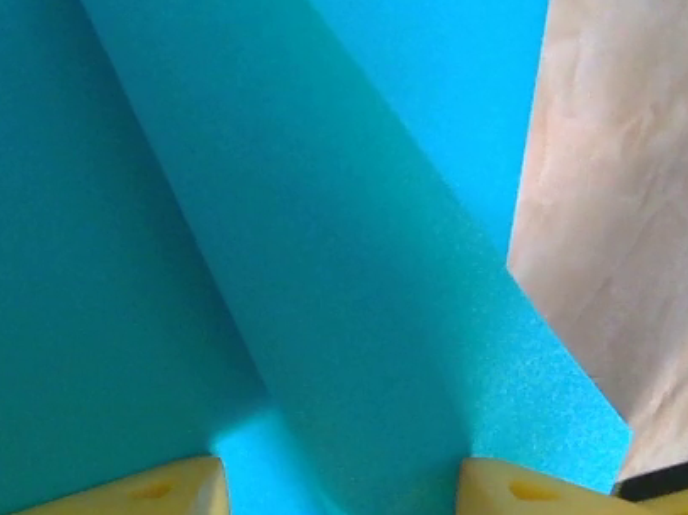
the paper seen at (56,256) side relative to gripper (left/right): Left.
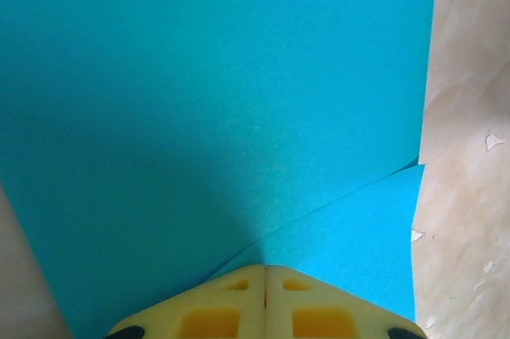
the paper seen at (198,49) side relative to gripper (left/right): Left.
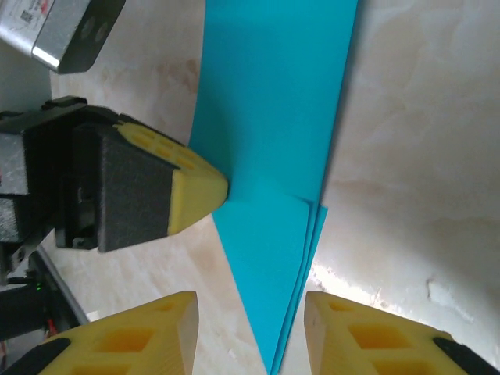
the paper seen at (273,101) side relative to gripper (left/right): Right.
